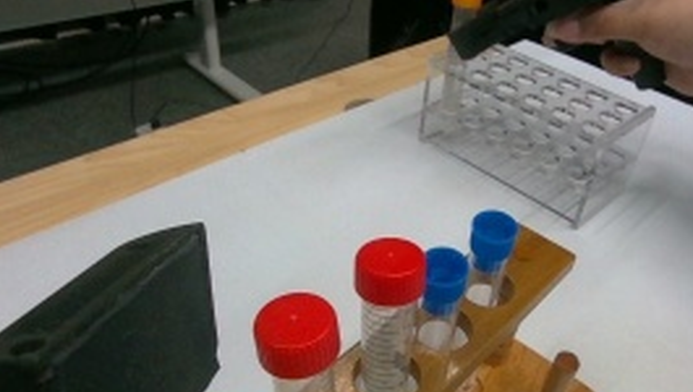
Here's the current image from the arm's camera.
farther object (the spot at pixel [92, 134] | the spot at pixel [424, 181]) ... spot at pixel [92, 134]
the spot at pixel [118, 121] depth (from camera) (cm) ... 171
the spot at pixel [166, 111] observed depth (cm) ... 177
